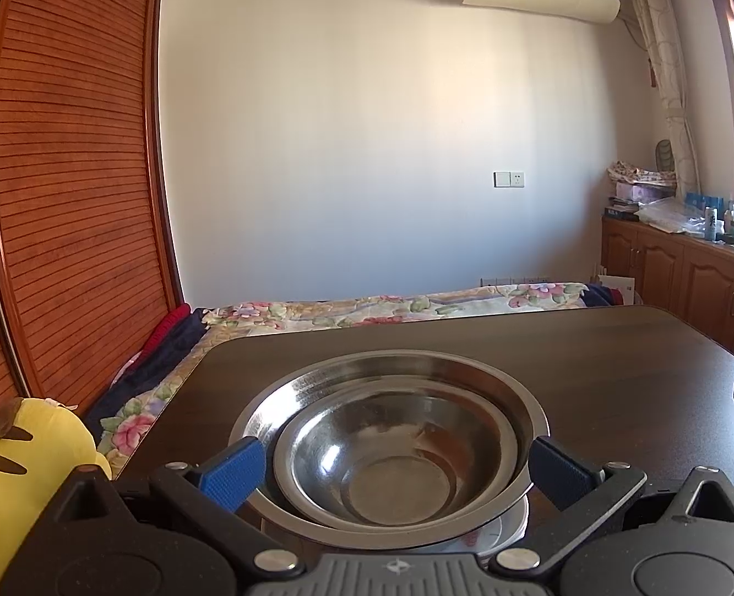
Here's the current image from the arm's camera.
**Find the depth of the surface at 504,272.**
2.22 m

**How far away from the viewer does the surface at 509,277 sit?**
2.22 m

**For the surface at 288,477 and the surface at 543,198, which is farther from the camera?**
the surface at 543,198

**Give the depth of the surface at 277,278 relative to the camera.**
2.26 m

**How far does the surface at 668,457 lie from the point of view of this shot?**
0.24 m

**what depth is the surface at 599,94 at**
1.88 m

